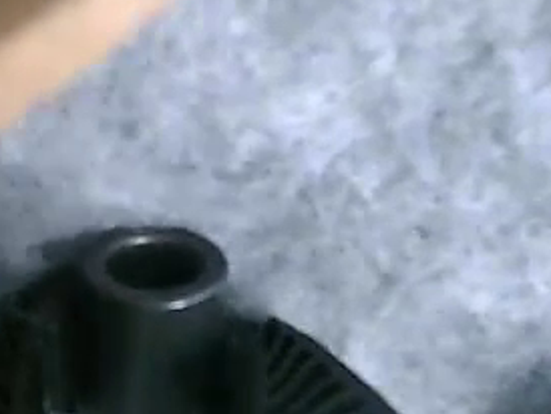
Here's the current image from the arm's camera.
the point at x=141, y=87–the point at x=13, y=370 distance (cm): 3
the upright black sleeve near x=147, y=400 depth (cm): 11
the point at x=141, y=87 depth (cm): 10
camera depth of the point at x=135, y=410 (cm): 11
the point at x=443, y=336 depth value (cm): 12
